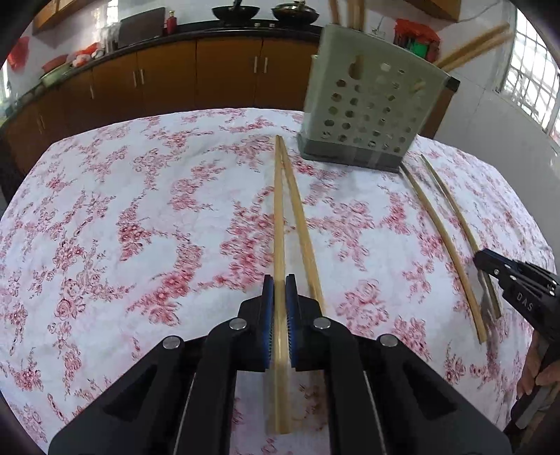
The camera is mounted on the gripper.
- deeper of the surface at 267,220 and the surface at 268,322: The surface at 267,220.
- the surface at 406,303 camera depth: 13 centimeters.
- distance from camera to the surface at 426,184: 23 centimeters.
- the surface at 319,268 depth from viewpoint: 14 centimeters.
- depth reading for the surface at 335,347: 6 centimeters.
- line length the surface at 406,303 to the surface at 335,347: 10 centimeters.
